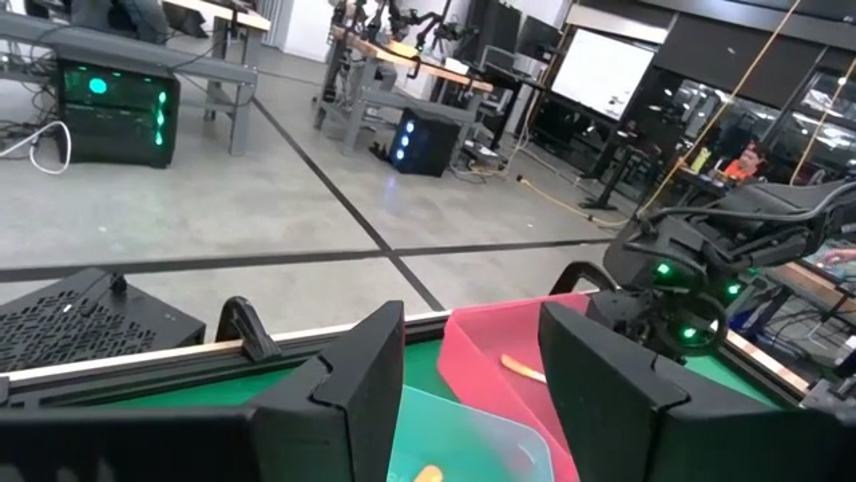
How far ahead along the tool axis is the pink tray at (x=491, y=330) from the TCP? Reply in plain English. Something like 33.6 centimetres.
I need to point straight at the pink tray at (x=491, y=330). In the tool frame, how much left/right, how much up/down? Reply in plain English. Go 5.6 centimetres to the right and 20.4 centimetres down.
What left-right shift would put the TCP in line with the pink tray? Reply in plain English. 5.6 centimetres to the right, roughly.
